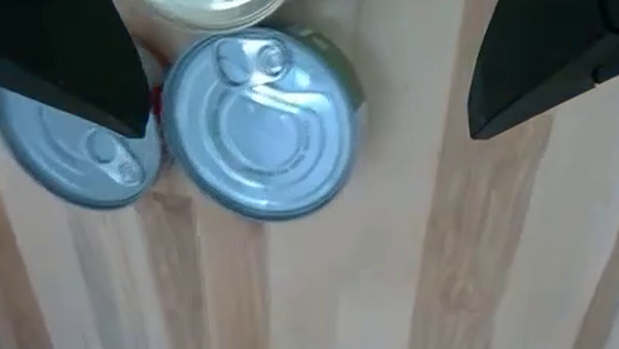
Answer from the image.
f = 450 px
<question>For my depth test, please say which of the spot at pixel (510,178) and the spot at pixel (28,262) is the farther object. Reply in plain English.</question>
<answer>Of the spot at pixel (510,178) and the spot at pixel (28,262), the camera is farther from the spot at pixel (28,262).</answer>
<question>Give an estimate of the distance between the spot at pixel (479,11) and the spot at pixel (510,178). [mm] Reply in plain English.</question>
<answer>Between the spot at pixel (479,11) and the spot at pixel (510,178), the distance is 77 mm.</answer>
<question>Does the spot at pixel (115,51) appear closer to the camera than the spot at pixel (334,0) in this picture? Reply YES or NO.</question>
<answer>YES</answer>
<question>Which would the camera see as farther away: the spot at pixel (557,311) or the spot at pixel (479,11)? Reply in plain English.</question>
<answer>Comparing the spot at pixel (479,11) and the spot at pixel (557,311), the more distant object is the spot at pixel (557,311).</answer>
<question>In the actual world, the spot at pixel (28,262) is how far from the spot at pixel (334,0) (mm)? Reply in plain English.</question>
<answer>The estimated distance from the spot at pixel (334,0) to the spot at pixel (28,262) is 273 mm.</answer>
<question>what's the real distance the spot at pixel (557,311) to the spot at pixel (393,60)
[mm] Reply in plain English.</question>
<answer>distance from the spot at pixel (557,311) to the spot at pixel (393,60) is roughly 159 mm</answer>
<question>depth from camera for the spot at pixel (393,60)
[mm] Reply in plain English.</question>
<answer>From the viewpoint of this photo, the spot at pixel (393,60) is 199 mm away.</answer>
